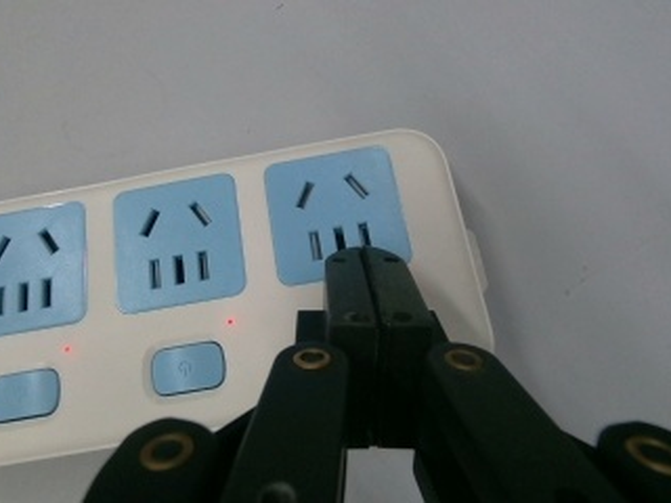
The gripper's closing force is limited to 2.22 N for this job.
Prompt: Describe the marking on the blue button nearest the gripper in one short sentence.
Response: It has a faint power symbol on it.

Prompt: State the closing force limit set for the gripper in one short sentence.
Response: The gripper's closing force limit is 2.22 N.

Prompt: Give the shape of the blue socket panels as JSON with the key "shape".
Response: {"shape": "square"}

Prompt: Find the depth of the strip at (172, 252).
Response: 4.6 in

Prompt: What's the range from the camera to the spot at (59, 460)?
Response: 5.2 in

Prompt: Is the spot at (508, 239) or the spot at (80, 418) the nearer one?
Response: the spot at (80, 418)

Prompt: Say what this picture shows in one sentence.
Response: A dark gripper with its jaws closed is positioned over a white power strip with blue socket panels and blue buttons, lying on a plain grey surface.

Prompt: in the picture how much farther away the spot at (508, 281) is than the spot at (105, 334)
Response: 1.2 in

